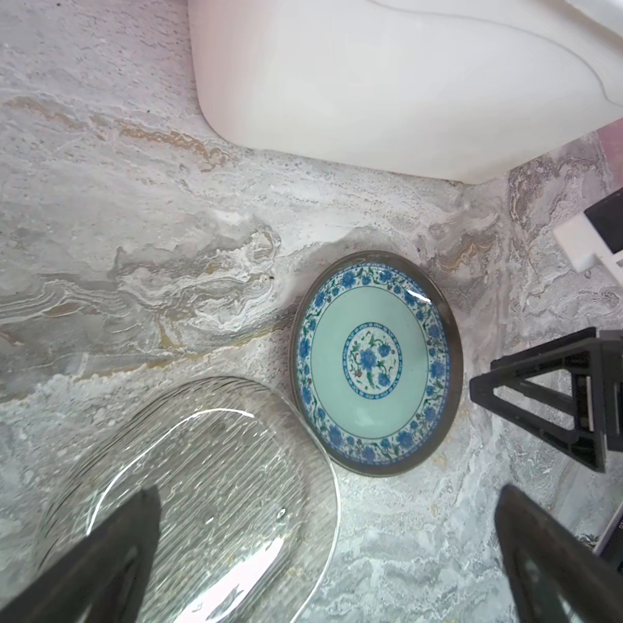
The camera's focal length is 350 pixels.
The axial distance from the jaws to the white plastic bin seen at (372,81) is 5.8in.
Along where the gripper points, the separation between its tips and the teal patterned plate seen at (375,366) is 6.3in.
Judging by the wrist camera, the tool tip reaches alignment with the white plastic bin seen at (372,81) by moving up.
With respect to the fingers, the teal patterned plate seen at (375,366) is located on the right.
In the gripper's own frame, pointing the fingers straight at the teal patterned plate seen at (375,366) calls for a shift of 1.4in right and 2.9in down.
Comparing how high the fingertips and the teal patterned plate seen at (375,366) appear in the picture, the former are lower.
